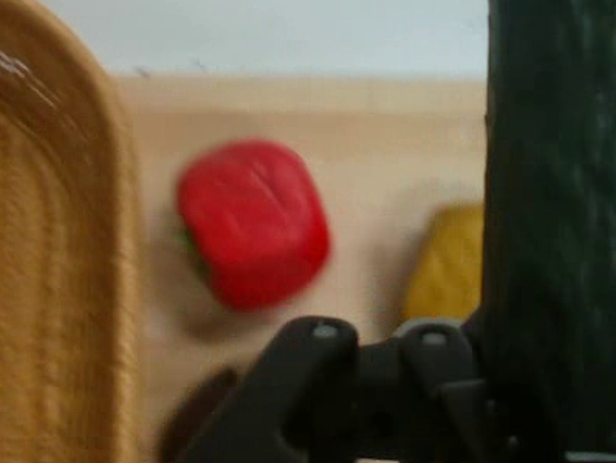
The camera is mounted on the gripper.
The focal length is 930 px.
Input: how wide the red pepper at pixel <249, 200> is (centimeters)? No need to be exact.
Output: 6 cm
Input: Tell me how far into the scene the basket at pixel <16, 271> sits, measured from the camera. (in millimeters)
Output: 451 mm
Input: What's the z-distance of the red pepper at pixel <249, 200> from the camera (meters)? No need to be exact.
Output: 0.41 m
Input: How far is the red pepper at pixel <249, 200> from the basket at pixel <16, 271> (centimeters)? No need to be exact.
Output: 13 cm
